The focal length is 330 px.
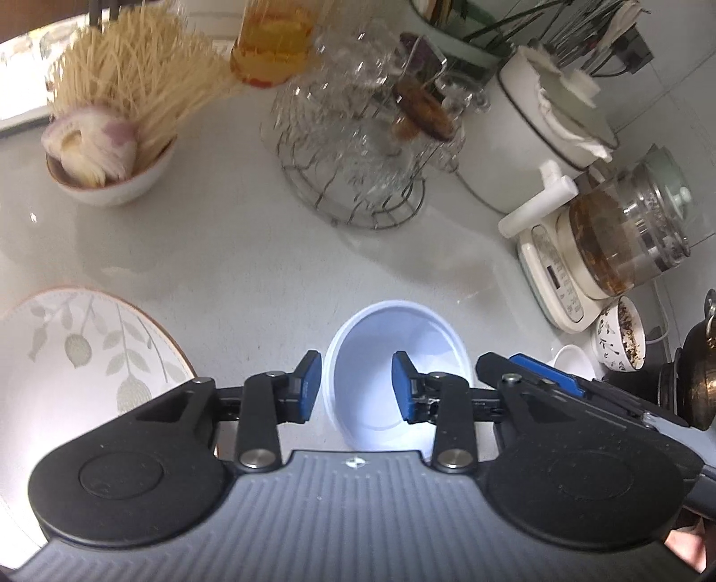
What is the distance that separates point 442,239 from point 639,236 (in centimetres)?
25.8

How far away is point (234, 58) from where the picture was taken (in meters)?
0.319

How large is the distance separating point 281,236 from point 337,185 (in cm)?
7.5

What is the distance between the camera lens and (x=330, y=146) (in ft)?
0.812

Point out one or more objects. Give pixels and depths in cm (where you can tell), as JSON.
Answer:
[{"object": "white pot", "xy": [528, 134], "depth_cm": 31.0}, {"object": "pale blue-white plastic bowl", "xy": [365, 373]}, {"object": "leaf-patterned plate", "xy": [90, 349], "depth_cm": 16.7}, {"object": "patterned cup", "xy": [622, 336]}, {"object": "dark pot", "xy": [698, 376]}]

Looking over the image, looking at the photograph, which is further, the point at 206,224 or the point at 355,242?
the point at 355,242

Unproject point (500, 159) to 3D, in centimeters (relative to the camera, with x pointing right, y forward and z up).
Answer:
(16.9, 35.5, 14.5)

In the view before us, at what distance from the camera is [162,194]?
251 millimetres

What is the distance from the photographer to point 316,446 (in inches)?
9.12

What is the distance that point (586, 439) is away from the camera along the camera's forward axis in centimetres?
5.7

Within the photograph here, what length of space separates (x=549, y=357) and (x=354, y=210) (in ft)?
0.989

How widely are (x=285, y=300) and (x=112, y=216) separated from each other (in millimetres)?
170

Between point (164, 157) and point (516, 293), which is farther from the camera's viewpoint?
point (516, 293)

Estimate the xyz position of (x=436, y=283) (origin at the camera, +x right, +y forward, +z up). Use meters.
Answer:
(0.079, 0.333, -0.002)

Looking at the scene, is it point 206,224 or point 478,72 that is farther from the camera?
point 478,72

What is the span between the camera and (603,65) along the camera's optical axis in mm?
455

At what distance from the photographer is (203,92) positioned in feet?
0.646

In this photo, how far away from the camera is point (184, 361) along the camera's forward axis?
0.169m
